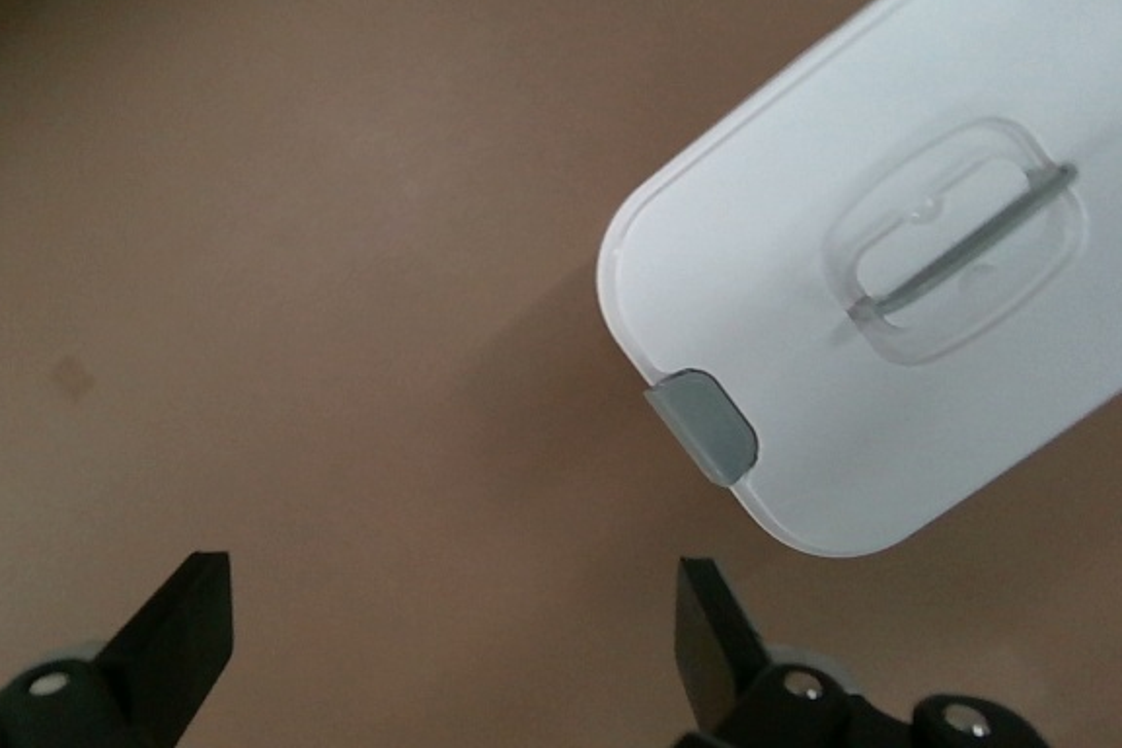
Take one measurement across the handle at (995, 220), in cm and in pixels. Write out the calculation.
Physical size ≈ 12.2 cm
Endpoints: (869, 317), (1069, 164)
Apparent size = √((1069 - 869)² + (317 - 164)²) = 252 px
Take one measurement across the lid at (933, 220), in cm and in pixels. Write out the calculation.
Physical size ≈ 23.9 cm
Endpoints: (808, 52), (1081, 420)
Apparent size = √((1081 - 808)² + (420 - 52)²) = 458 px
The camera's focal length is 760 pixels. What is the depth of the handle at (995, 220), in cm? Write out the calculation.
Depth = focal length × physical size / apparent size = 760 × 12.2 / 252 = 36.8 cm
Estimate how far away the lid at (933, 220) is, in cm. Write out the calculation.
Depth = focal length × physical size / apparent size = 760 × 23.9 / 458 = 39.7 cm
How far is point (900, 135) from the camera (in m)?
0.372
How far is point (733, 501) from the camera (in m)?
0.547
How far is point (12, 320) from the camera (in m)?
0.546
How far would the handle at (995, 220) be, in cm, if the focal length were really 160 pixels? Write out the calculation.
Depth = focal length × physical size / apparent size = 160 × 12.2 / 252 = 7.7 cm
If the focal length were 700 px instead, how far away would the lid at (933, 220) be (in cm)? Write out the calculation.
Depth = focal length × physical size / apparent size = 700 × 23.9 / 458 = 36.5 cm
